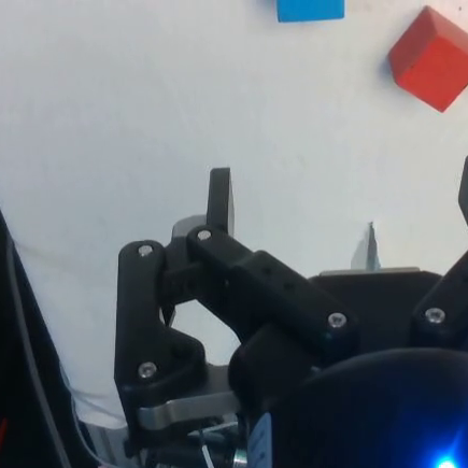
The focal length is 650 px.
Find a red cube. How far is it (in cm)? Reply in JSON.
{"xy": [435, 59], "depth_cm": 49.7}
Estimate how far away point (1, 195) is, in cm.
65.5
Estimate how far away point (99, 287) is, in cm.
74.5
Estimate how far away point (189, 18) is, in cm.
52.9
